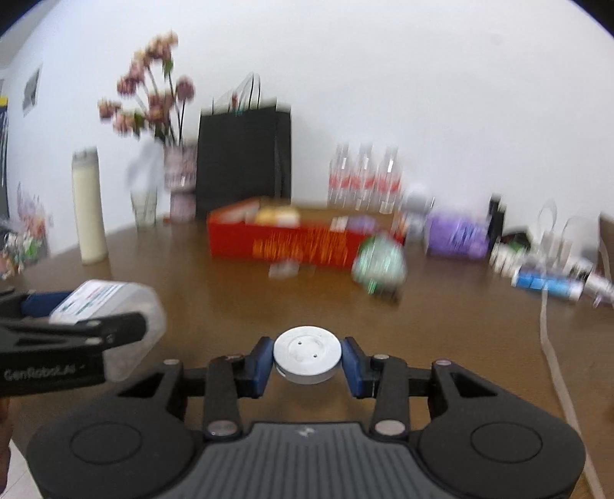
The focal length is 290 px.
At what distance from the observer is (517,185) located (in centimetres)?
59.2

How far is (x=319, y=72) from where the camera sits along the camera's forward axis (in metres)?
0.633

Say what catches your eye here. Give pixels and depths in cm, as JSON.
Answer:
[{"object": "tabletop", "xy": [441, 326], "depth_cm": 29.4}]

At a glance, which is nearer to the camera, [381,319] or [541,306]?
[381,319]

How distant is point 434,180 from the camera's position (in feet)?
2.179

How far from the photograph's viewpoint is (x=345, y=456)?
4.8 cm

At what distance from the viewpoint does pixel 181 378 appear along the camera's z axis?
82 mm

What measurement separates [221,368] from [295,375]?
0.046m

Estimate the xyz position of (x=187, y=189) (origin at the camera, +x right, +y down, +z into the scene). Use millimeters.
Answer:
(-347, -255, 748)

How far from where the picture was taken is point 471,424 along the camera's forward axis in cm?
5.2

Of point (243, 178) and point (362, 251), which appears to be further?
point (243, 178)

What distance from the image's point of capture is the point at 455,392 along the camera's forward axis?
69mm

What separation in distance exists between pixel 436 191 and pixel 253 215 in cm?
47.1

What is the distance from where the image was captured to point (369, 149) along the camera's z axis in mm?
659

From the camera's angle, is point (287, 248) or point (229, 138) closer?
point (287, 248)

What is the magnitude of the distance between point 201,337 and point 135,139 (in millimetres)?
1007

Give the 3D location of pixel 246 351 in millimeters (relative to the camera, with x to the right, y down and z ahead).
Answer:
(-56, 67, 250)

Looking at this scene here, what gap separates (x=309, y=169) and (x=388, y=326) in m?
0.576
